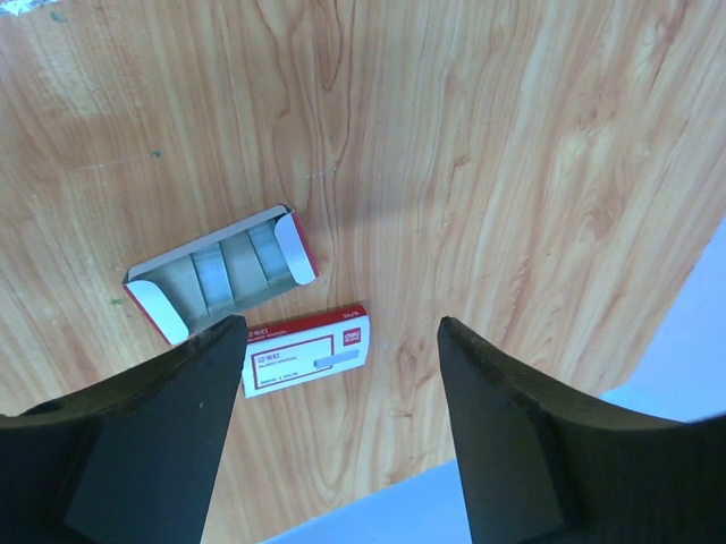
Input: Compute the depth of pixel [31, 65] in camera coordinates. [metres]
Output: About 0.13 m.
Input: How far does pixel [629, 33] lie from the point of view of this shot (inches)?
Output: About 8 in.
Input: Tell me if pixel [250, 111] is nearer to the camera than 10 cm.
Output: No.
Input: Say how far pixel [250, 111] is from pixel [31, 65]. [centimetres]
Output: About 6 cm.
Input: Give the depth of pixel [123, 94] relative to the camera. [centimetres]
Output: About 14 cm.
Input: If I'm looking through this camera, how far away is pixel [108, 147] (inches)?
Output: About 6 in.
